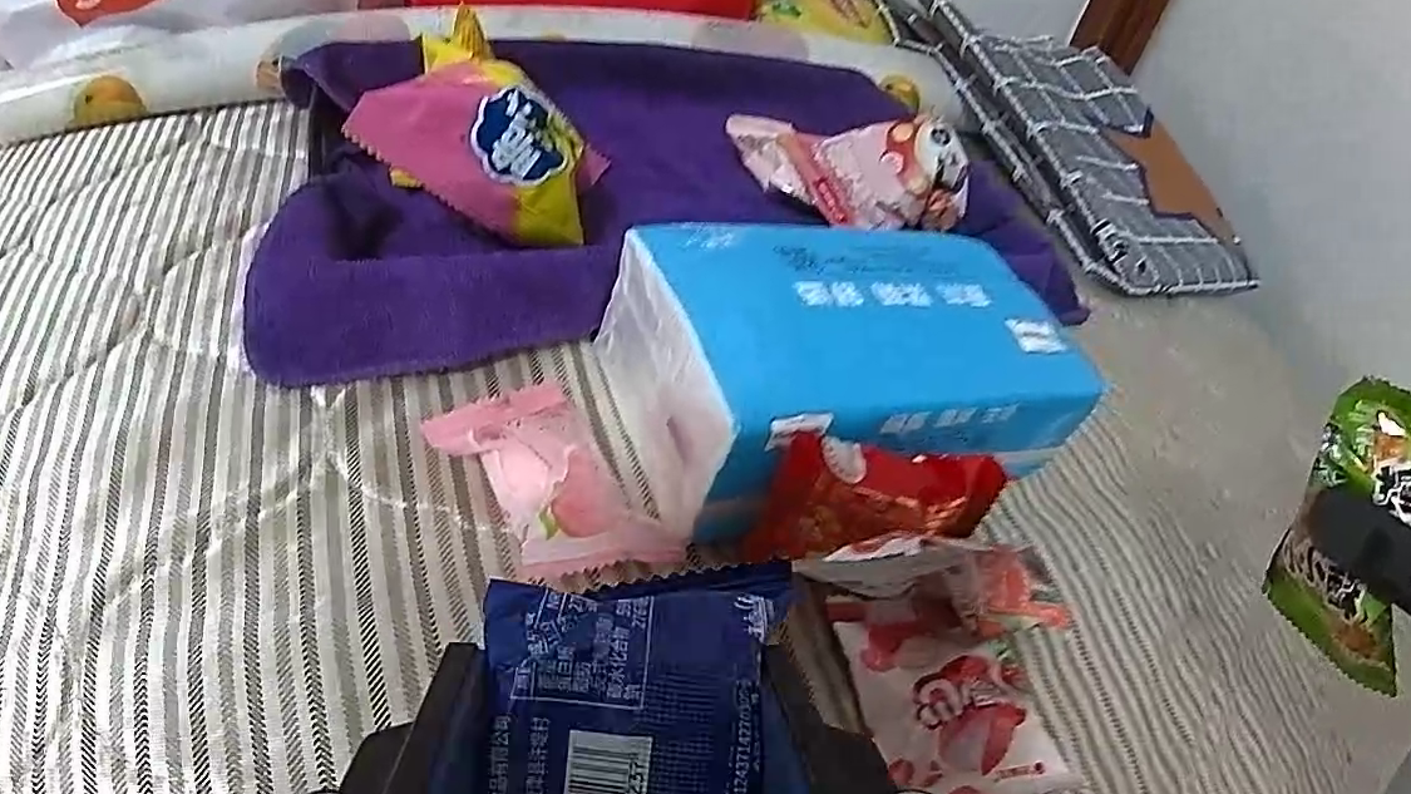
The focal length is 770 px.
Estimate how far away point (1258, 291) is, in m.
0.52
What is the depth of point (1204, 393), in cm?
35.6
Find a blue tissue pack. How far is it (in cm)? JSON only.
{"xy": [862, 353], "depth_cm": 20.6}
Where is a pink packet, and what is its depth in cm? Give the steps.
Location: (561, 478)
Opposite edges: (505, 526), (599, 453)
Apparent size = sqrt((599 - 505)^2 + (526 - 453)^2) = 119 px
Real size ≈ 3.1 cm
Distance = focal length * real size / apparent size = 770 * 3.1 / 119 = 20.1 cm
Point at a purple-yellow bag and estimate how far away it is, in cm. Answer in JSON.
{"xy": [504, 152], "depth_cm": 24.9}
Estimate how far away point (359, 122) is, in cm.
22.1
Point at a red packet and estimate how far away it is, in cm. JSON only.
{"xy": [881, 497], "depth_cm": 19.2}
